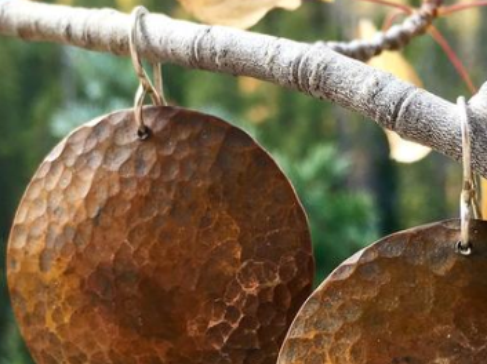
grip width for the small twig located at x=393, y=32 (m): 0.004
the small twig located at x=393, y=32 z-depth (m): 0.281
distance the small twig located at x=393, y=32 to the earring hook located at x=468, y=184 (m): 0.090
